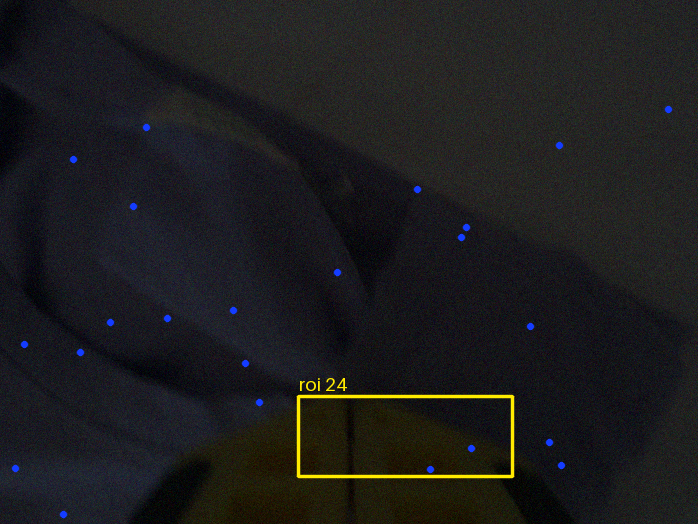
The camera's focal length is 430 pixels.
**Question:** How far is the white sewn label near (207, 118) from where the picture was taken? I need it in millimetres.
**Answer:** approx. 113 mm

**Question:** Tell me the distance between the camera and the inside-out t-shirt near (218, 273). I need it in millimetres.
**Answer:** approx. 109 mm

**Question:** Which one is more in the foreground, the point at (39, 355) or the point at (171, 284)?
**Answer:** the point at (171, 284)

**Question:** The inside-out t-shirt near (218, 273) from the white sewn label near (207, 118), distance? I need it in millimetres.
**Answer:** approx. 42 mm

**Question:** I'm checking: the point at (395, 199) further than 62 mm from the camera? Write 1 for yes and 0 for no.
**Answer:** 1

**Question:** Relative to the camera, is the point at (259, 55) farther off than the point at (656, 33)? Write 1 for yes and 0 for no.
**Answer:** 1

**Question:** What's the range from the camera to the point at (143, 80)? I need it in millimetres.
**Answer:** approx. 136 mm

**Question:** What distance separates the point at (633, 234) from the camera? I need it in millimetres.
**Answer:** approx. 123 mm

